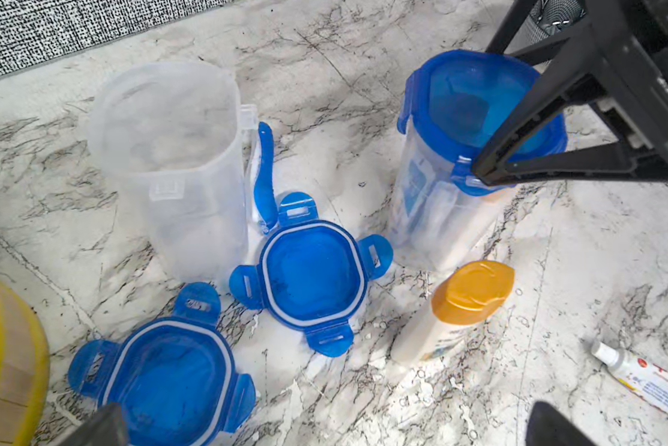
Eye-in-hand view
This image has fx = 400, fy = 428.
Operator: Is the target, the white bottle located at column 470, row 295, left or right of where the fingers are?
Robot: Right
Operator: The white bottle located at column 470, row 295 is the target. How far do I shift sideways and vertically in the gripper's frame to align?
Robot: 74 millimetres to the right, then 42 millimetres down
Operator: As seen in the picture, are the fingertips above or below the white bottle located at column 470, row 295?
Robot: Below
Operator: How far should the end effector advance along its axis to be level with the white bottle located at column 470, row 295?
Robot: 91 millimetres
